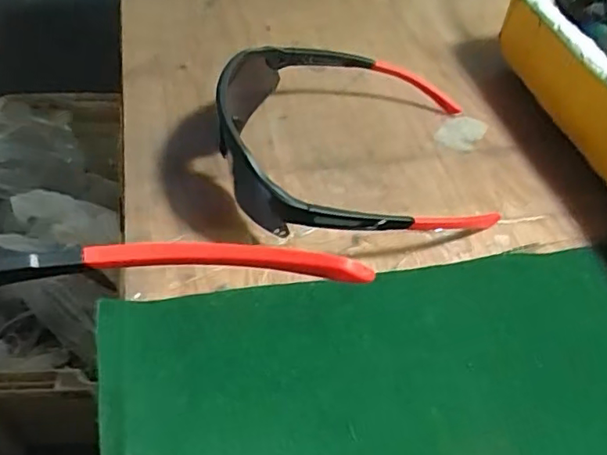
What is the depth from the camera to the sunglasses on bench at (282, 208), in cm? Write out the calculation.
Edge pixels: (216, 109), (460, 109)
Actual span parallel to the image plane ≈ 15.6 cm
Apparent span = 460 − 216 = 244 px
Focal length ≈ 580 px
Depth = focal length × actual span / apparent span = 580 × 15.6 / 244 = 37.1 cm
